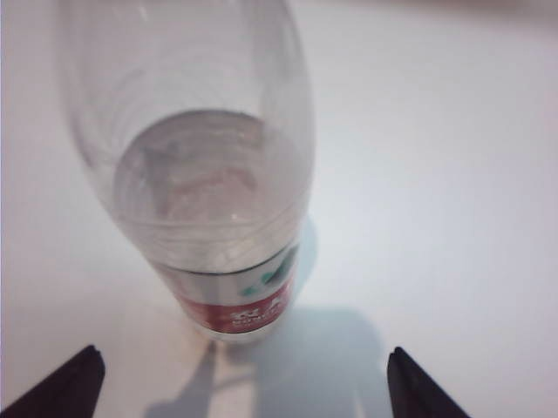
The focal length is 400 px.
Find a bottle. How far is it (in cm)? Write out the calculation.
Location: (187, 93)
Opposite edges: (85, 171), (311, 171)
Span in the image = 311 - 85 = 226 px
Real span ≈ 15.7 cm
Depth = focal length · real span / span in the image = 400 · 15.7 / 226 = 27.8 cm
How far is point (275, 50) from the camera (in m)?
0.331
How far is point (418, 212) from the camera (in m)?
0.269
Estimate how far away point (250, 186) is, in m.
0.274
